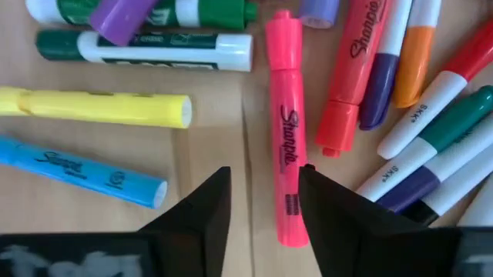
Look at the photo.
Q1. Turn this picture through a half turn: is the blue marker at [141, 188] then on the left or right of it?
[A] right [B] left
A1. A

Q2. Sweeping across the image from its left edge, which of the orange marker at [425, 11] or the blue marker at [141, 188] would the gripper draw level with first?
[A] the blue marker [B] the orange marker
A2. A

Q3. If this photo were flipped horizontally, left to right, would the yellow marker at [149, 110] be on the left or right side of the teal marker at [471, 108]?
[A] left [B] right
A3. B

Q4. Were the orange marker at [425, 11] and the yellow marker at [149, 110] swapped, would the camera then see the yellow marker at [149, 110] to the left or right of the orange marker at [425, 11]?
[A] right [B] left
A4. A

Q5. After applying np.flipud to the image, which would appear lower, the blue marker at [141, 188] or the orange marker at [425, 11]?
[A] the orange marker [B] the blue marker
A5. A

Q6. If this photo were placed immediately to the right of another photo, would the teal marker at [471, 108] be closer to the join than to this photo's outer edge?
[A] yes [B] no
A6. B

